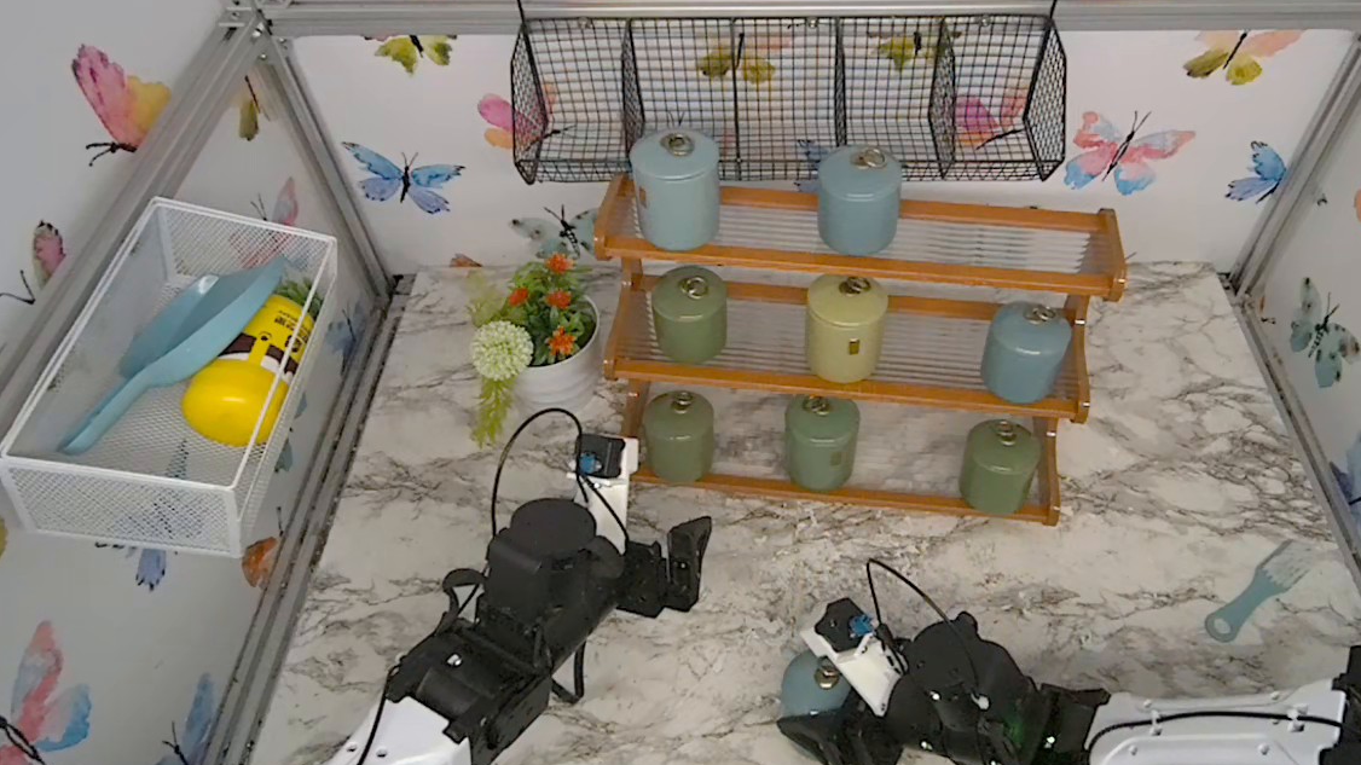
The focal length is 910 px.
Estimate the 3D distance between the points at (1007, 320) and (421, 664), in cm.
59.8
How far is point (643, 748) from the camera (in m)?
0.852
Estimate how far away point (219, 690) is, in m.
0.928
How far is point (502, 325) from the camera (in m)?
0.968
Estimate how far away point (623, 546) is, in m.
0.695
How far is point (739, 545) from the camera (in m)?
0.989
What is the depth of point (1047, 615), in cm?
93.9
